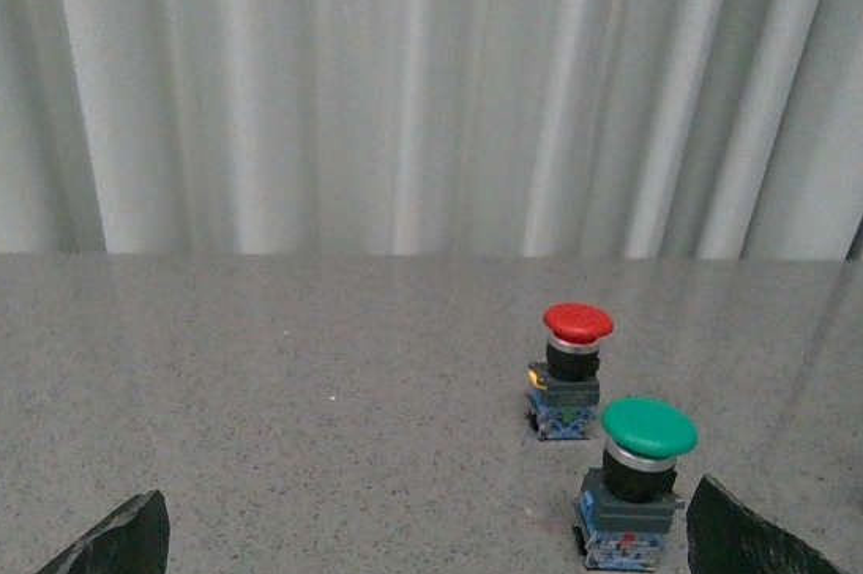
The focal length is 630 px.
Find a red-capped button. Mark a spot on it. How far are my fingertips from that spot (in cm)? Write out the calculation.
Where the fingertips would meet: at (414, 506), depth ≈ 10.2 cm
Red-capped button: at (575, 324), depth ≈ 34.4 cm
Ahead = object depth - fingertip depth = 34.4 - 10.2 = 24.2 cm
Right of the fingertips ≈ 10.9 cm
Down from the fingertips ≈ -4.9 cm
Total distance = √(ahead² + right² + down²) = √(24.2² + 10.9² + (-4.9)²) = 27.0 cm
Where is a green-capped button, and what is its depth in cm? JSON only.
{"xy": [652, 428], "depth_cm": 26.1}
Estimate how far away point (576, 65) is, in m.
0.58
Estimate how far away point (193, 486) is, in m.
0.34
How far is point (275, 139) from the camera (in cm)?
61.3
